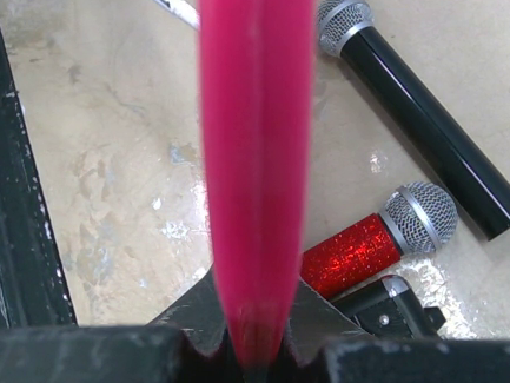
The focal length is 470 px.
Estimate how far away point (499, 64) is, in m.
0.368
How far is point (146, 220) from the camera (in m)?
0.415
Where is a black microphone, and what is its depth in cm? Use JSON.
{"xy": [348, 34], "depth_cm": 36.7}
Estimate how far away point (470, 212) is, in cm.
32.7
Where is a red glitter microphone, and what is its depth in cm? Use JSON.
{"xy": [418, 219], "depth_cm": 30.7}
